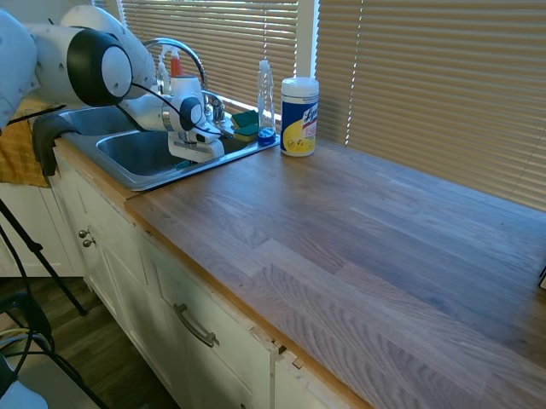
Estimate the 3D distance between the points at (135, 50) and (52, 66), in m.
0.174
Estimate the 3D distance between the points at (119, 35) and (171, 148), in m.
0.533
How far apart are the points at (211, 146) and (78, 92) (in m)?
0.511
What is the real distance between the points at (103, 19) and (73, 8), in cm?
5.0
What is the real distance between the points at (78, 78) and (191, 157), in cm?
59.4
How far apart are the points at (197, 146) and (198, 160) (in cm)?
4.5
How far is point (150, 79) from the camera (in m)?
0.651
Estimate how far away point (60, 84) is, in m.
0.451
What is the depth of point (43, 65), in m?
0.439
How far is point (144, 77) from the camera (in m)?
0.632
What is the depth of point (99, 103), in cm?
47.6
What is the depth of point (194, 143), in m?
0.988
